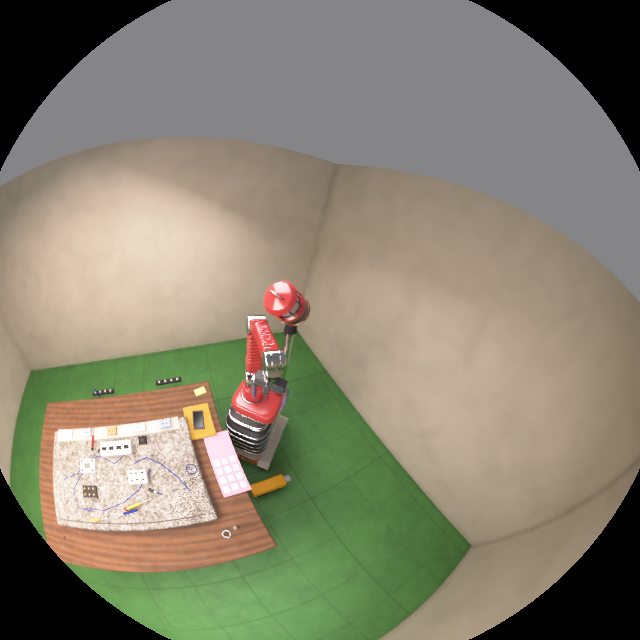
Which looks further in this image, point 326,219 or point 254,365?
point 326,219

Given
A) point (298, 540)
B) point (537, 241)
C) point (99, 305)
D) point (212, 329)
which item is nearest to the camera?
point (537, 241)

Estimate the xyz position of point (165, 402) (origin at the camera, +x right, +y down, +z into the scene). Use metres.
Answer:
(-1.138, 0.608, 1.196)

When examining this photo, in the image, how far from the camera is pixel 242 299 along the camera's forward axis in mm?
2616

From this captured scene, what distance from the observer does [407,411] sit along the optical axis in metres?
1.800

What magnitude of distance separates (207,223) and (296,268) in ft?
4.299

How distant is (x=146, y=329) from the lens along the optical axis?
2034 millimetres

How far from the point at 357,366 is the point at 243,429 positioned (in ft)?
4.716

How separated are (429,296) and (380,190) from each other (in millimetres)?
1106

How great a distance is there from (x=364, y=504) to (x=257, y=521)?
3.978ft

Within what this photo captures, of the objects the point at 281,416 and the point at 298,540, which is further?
the point at 281,416

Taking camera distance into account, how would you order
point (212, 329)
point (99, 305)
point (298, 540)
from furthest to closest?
point (212, 329), point (99, 305), point (298, 540)

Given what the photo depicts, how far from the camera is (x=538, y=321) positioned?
821 millimetres

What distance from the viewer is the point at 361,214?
1.977 m

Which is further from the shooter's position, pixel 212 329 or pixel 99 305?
pixel 212 329

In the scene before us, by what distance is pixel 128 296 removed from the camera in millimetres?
1696

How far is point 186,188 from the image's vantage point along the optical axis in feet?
4.874

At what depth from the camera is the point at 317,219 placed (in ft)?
8.141

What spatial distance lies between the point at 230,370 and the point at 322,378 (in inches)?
47.26

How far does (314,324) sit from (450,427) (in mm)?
2161

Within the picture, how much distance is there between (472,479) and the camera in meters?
1.154

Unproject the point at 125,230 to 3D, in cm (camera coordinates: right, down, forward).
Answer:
(-191.1, -87.9, 133.1)

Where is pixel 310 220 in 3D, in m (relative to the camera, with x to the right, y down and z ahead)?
(-0.118, -1.235, 2.443)
